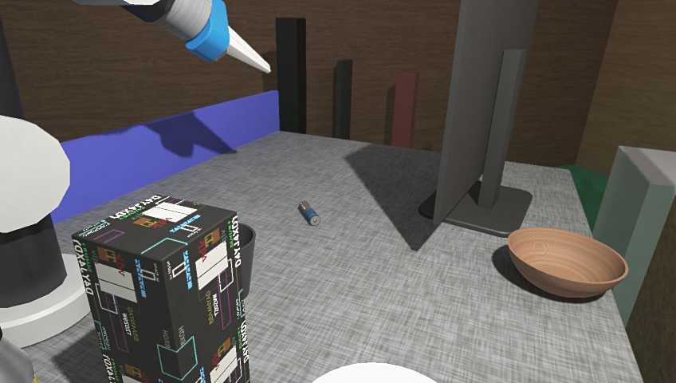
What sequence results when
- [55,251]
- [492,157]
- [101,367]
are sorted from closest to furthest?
[101,367]
[55,251]
[492,157]

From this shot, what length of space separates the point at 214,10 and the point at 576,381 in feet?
1.978

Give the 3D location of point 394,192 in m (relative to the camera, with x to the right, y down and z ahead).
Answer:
(0.115, 0.002, 0.813)

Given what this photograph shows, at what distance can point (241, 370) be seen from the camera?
12.56 inches

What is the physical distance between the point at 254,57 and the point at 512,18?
41.6 centimetres

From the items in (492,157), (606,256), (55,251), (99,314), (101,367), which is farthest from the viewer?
(492,157)

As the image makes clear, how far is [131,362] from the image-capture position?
26.6 cm

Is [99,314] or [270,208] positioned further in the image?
[270,208]

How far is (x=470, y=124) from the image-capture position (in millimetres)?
556

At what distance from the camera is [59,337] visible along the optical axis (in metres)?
0.424

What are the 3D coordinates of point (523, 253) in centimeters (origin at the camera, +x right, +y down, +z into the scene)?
(26.3, 8.8, 57.0)

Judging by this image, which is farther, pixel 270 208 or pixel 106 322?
pixel 270 208

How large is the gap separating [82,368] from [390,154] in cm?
81.3

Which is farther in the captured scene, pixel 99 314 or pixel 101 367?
pixel 101 367

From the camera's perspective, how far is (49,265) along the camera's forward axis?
0.432 m

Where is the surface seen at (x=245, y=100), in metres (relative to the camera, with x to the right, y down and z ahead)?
(-0.248, -0.242, 1.074)

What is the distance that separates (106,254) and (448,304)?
384mm

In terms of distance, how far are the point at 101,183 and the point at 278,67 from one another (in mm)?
1173

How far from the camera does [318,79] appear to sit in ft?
8.541

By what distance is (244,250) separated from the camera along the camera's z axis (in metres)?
0.452

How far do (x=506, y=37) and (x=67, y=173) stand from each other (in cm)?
62.6

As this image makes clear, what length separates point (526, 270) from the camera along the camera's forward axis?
1.637ft

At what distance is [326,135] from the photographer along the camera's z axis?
276.6 centimetres
